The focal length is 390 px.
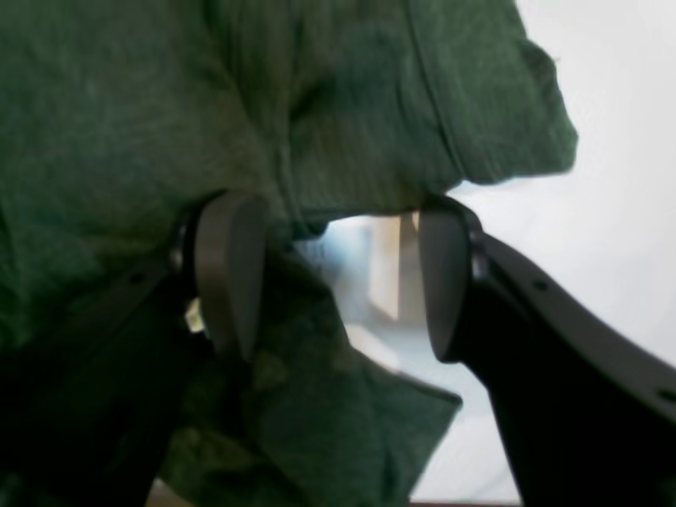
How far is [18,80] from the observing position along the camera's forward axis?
0.11 metres

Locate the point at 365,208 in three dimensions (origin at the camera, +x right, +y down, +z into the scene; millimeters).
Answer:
(9, -14, 125)

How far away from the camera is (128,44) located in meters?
0.11

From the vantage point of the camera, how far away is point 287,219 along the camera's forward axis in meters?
0.12

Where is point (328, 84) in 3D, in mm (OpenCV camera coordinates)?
(-3, -50, 114)

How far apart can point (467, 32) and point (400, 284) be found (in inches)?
3.49

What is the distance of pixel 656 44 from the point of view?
13.7 cm

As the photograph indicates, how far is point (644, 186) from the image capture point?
15.2 centimetres

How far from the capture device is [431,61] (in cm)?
11.2

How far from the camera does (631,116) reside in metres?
0.14

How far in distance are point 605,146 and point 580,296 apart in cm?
6.1

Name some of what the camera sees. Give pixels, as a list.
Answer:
- t-shirt (61, 140)

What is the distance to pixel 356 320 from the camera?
0.517 feet

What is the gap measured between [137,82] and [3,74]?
3.6 cm

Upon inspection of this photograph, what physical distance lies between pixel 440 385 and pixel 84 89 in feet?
0.54
